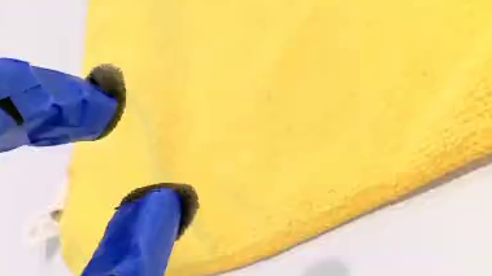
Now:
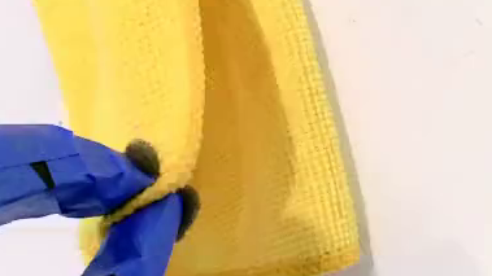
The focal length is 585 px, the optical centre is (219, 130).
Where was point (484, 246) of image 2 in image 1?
out of view
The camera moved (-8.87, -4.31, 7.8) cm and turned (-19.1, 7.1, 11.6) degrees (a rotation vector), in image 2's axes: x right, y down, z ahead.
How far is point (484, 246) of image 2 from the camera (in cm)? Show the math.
Same point in image 1: out of view, so can't triangulate
Depth ≈ 14.3 cm
